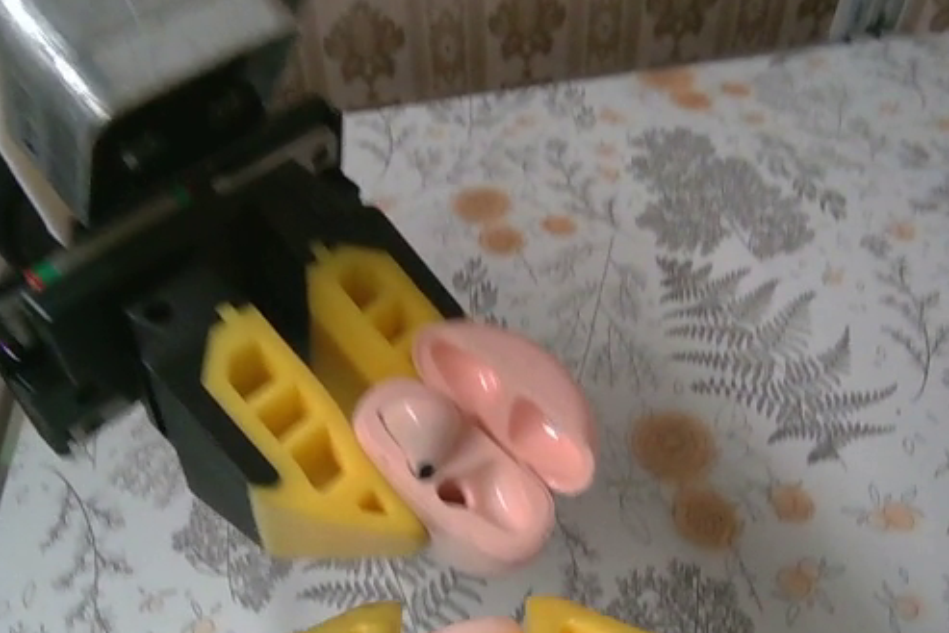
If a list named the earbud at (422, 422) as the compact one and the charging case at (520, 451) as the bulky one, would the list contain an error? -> no
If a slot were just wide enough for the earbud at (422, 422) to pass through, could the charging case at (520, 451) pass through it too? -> no
